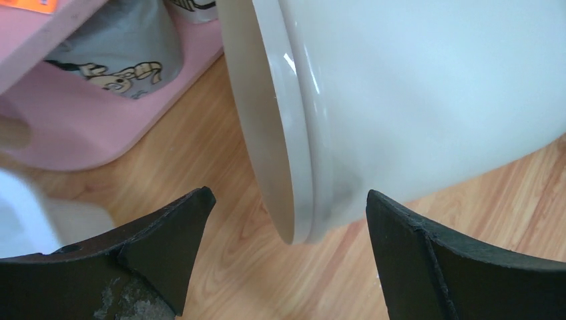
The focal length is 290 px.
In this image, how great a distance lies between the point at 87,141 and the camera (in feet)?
0.99

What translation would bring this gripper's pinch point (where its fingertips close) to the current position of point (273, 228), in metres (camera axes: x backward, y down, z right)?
(-0.189, 0.059, -0.016)

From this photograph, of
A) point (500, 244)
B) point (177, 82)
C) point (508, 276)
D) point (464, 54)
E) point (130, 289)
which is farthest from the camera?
point (500, 244)

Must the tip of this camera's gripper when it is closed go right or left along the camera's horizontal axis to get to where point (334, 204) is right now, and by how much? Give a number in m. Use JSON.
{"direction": "right", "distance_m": 0.024}

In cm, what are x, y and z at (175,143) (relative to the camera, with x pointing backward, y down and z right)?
(-33.6, -2.3, -13.1)

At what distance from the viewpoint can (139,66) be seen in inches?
9.92

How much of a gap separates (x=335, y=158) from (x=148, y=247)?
0.08 metres

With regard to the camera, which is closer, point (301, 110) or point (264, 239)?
point (301, 110)

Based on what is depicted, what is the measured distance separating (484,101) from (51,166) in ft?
1.24

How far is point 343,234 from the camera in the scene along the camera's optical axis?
13.65 inches

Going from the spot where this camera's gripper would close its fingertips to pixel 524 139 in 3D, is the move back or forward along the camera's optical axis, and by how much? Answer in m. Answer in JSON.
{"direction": "forward", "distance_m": 0.031}

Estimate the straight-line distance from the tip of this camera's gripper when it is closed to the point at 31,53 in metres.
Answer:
0.15

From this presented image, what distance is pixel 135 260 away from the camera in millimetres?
80

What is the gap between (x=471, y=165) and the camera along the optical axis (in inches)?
6.88

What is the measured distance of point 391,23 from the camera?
0.12m

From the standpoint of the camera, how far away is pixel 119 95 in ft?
0.95

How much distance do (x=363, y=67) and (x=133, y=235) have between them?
0.11 metres

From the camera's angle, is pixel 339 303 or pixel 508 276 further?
pixel 339 303

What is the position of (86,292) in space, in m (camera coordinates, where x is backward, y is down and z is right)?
(-0.060, 0.027, -0.043)

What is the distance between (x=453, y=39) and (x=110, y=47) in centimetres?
22.8

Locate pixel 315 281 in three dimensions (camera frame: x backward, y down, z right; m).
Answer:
(-0.337, 0.140, 0.032)

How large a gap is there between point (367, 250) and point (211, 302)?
0.19 meters

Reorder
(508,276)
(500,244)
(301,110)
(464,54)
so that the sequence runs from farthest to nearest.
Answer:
(500,244)
(464,54)
(301,110)
(508,276)

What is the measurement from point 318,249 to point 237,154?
0.484 ft

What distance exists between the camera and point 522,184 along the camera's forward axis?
1.247 ft

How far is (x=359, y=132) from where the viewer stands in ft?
0.44

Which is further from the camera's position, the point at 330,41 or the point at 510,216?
the point at 510,216
